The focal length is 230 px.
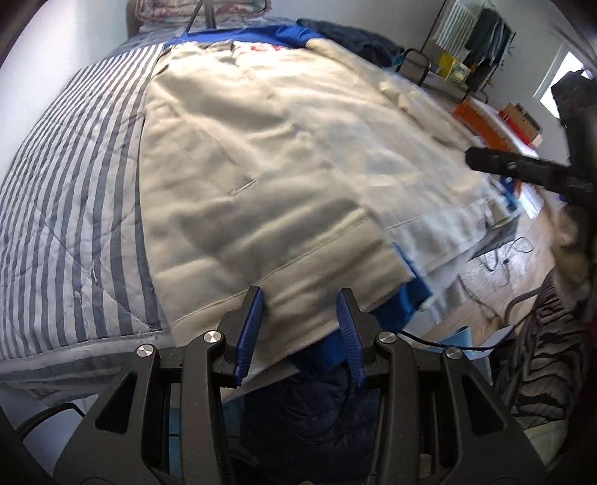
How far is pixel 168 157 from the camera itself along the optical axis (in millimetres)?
157

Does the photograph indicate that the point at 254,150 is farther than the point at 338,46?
No

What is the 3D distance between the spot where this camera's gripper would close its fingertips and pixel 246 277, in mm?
32

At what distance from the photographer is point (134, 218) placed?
159 mm

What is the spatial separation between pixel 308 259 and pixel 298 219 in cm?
2.6

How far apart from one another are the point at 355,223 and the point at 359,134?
0.554ft

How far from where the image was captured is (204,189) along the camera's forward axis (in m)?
0.143

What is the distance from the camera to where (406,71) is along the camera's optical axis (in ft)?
5.631

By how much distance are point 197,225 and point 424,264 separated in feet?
0.561

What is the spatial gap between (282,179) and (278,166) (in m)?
0.014

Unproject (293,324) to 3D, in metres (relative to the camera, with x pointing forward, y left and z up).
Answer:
(0.118, 0.003, -0.048)

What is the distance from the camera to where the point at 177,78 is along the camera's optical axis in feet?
0.700

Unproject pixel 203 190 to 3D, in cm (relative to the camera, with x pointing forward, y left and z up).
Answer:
(14.3, 6.4, 3.0)

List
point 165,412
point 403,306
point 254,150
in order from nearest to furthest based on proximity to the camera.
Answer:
point 165,412 → point 403,306 → point 254,150

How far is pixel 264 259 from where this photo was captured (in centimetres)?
12.8

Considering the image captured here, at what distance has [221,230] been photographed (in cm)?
13.1

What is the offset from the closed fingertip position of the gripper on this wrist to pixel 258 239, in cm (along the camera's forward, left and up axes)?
(0.1, 2.3, 3.2)

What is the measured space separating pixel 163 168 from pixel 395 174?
0.726 feet

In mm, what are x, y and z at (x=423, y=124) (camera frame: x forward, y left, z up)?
(339, -224, 200)

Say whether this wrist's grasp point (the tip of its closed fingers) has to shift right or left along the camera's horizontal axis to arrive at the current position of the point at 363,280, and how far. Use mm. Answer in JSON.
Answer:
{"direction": "right", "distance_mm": 38}

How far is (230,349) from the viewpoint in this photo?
7.5 centimetres

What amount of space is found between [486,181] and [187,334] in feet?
1.393

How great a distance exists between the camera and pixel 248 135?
0.184 meters

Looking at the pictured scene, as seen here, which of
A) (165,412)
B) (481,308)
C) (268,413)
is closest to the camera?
(165,412)

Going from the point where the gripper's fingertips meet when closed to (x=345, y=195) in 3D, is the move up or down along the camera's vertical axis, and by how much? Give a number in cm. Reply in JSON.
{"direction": "up", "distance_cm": 6.2}

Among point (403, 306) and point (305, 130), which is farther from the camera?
point (305, 130)

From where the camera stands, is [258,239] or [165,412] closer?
[165,412]
